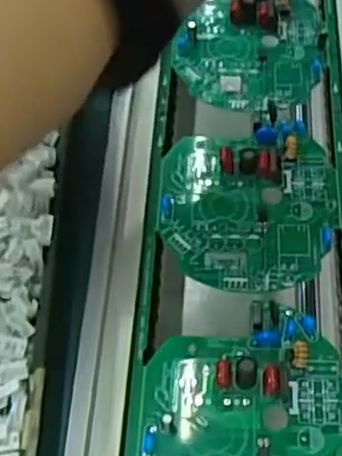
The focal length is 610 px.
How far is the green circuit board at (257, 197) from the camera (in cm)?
28.8
